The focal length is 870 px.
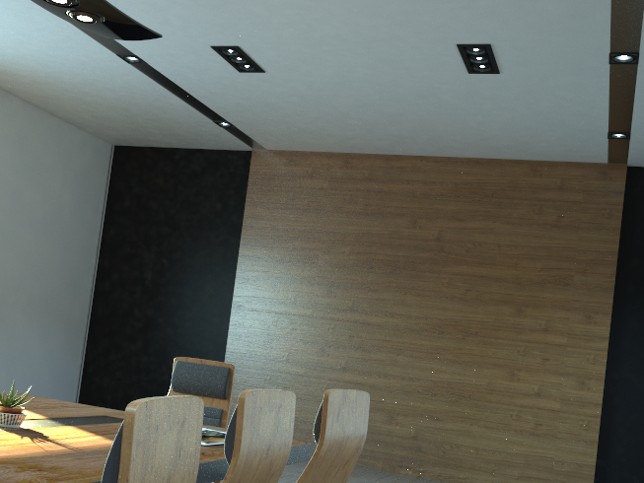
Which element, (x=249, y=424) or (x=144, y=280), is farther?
(x=144, y=280)

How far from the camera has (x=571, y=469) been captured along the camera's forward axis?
9.41m

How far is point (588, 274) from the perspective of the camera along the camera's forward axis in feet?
31.8

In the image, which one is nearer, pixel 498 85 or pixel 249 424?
pixel 249 424

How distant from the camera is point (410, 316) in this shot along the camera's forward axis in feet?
33.5

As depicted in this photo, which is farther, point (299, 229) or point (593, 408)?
point (299, 229)

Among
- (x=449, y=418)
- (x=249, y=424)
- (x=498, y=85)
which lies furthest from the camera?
(x=449, y=418)

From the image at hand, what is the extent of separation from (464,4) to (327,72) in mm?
1960

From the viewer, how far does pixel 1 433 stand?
3.13m

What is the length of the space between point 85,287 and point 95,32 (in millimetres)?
7946

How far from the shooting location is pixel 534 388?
9.66 m

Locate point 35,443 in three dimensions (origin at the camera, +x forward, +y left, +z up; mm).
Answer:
(3002, 1015, -713)

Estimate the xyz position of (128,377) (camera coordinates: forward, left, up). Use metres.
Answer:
(11.28, 2.54, -1.78)

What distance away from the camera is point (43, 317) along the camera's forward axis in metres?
10.7

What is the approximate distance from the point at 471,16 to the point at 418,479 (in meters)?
5.40

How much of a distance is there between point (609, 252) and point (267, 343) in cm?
406

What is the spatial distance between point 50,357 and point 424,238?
490cm

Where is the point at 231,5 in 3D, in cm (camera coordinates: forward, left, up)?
(656, 68, 174)

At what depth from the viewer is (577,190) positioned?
9.88 metres

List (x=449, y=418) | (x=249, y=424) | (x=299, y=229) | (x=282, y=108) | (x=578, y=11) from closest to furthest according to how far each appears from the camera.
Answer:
(x=249, y=424), (x=578, y=11), (x=282, y=108), (x=449, y=418), (x=299, y=229)

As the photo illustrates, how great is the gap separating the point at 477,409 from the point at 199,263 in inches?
156

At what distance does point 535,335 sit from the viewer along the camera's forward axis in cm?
975

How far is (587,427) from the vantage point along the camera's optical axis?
31.0 feet
